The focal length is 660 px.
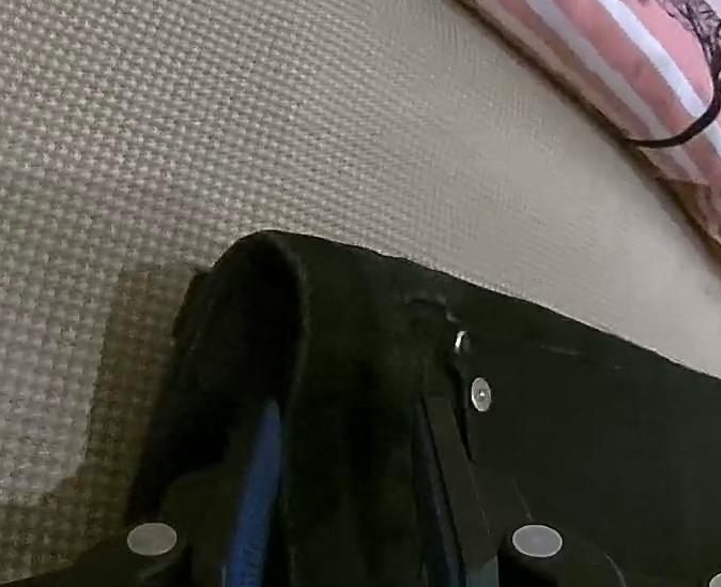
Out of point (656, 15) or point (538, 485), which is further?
point (656, 15)

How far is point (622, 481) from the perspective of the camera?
0.234m

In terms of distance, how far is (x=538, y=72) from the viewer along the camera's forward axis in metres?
0.263

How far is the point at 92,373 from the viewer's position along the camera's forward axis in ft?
0.380

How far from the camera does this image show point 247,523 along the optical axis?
0.270ft

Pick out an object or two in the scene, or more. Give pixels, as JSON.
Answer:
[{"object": "pants", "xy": [342, 375]}]

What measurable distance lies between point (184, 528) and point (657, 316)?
10.81 inches

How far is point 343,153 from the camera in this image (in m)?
0.175

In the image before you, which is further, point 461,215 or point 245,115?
point 461,215

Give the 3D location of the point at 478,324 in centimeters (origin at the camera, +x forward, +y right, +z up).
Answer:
(18.7, 3.4, -0.9)

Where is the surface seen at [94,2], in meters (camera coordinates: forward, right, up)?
(0.131, -0.061, 0.065)

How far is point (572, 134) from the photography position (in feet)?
0.895

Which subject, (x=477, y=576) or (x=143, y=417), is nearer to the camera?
(x=477, y=576)

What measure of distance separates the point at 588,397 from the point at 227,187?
0.496 ft

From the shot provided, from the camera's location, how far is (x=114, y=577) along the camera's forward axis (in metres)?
0.069

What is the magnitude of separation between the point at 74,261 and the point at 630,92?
0.764ft

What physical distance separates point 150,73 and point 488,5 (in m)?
0.143

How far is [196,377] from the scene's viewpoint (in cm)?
11.1
